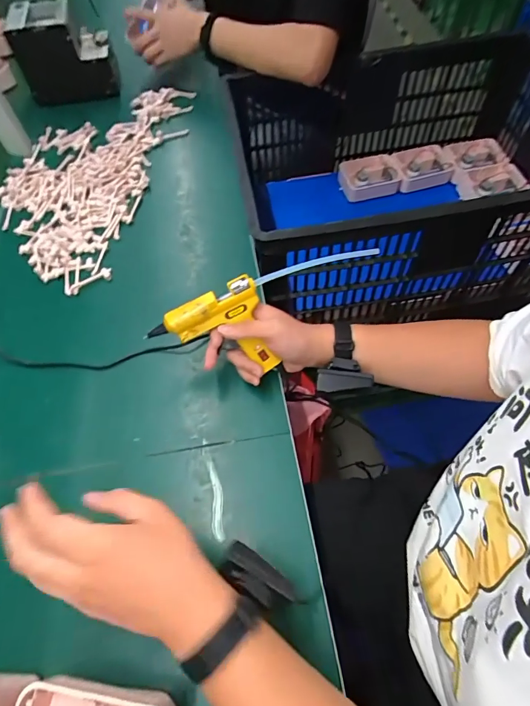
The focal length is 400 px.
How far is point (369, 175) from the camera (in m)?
0.948
